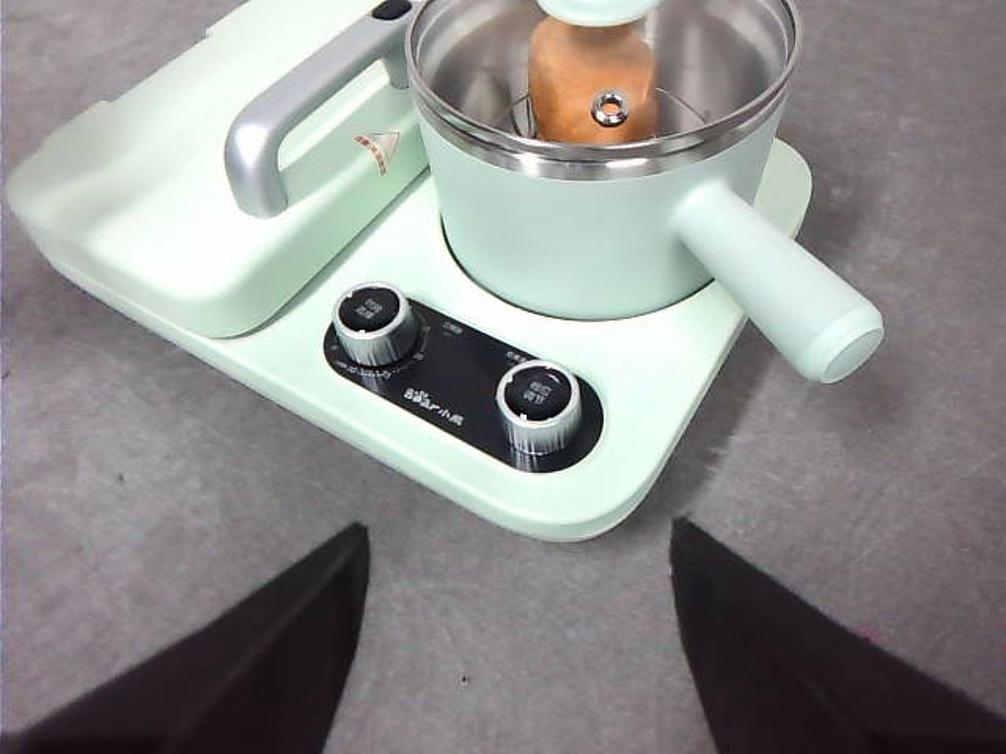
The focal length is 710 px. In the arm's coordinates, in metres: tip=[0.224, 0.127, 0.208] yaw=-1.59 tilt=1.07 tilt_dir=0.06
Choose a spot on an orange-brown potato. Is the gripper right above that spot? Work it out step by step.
Orange-brown potato: at (585, 76)
Going straight down, the gripper lands: below the picture
Gap right in the picture ≈ 0.022 m
Gap up in the picture ≈ 0.221 m
Picture right, in the arm's axes = (cos(yaw), sin(yaw)) = (cos(-1.59), sin(-1.59)) = (-0.019, -1.000)
Picture up, in the arm's axes = (-sin(yaw), cos(yaw)) = (1.000, -0.019)
Move = gap right * picture right + gap up * picture up = 0.022 * (-0.019, -1.000) + 0.221 * (1.000, -0.019) = (0.221, -0.026) m
Goal = tip + move = (0.224, 0.127) + (0.221, -0.026) = (0.445, 0.101) m
Length of the move = sqrt(0.221^2 + (-0.026)^2) = 0.223 m
Lined up (within 0.02 m)? 0.223 >= 0.02, so no
